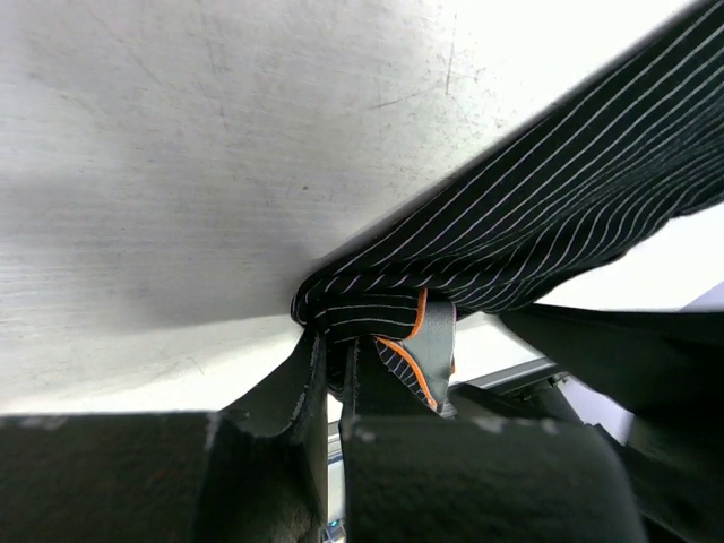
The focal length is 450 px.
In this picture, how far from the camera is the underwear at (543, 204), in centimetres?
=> 14.2 centimetres
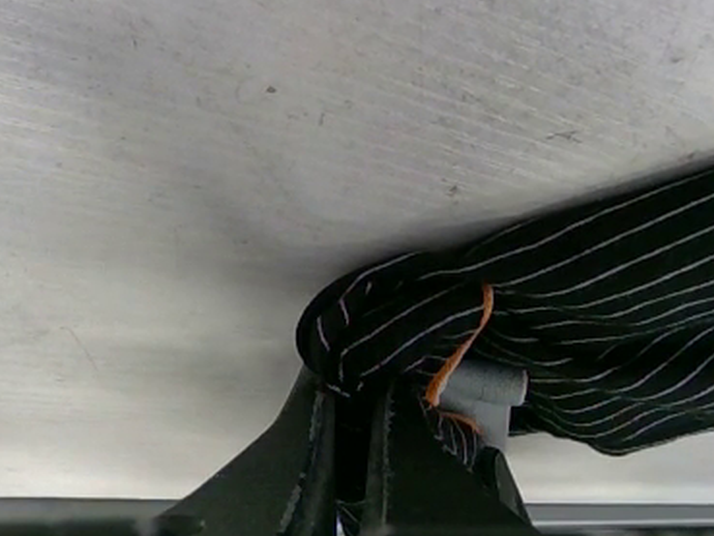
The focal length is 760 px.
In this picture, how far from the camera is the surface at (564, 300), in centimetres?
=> 13.9 centimetres
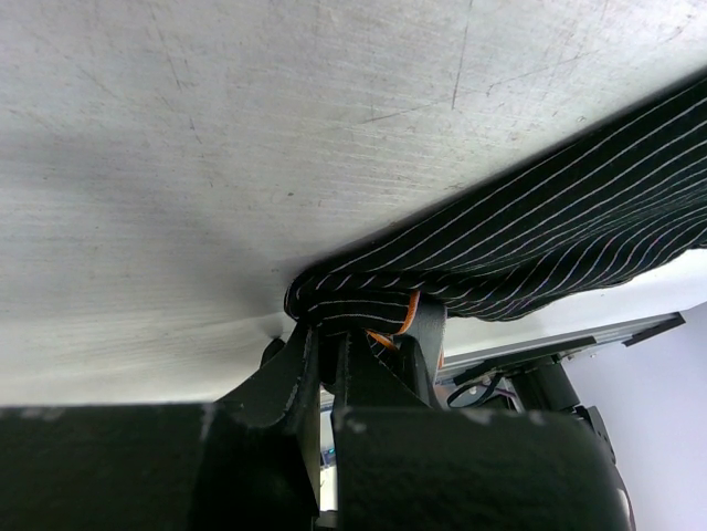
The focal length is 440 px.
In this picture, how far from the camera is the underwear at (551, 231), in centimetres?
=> 12.8 centimetres
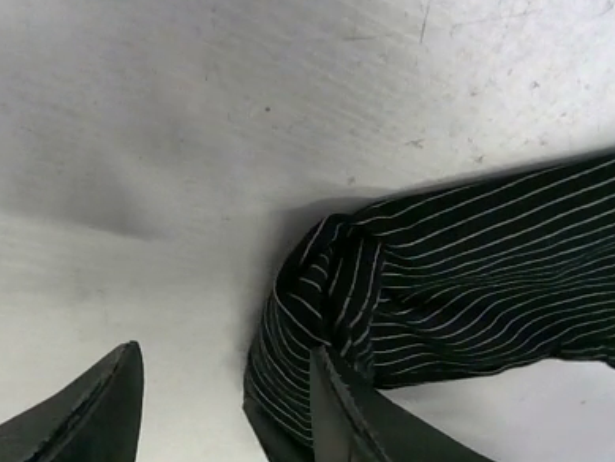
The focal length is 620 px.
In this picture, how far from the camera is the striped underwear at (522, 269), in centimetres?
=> 22.8 centimetres
